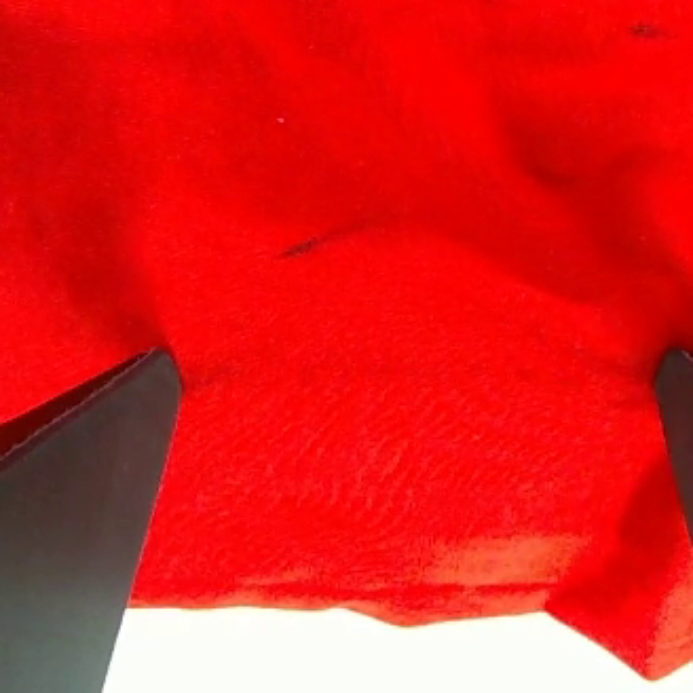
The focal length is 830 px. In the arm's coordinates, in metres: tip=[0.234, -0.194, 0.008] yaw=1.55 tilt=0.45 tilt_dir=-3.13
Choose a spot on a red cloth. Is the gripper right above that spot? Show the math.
Red cloth: pixel (415, 91)
Where the gripper would land: (413, 370)
Offset right in the picture ≈ 0.001 m
Offset up in the picture ≈ 0.051 m
Picture right, in the arm's axes = (cos(yaw), sin(yaw)) = (cos(1.55), sin(1.55)) = (0.021, 1.000)
Picture up, in the arm's axes = (-sin(yaw), cos(yaw)) = (-1.000, 0.021)
Move = offset right × picture right + offset up × picture up = 0.001 × (0.021, 1.000) + 0.051 × (-1.000, 0.021) = (-0.051, 0.002) m
Target = tip + move = (0.234, -0.194) + (-0.051, 0.002) = (0.183, -0.192) m
Distance to move = √((-0.051)² + 0.002²) = 0.051 m
Lined up (within 0.02 m)? 0.051 ≥ 0.02, so no
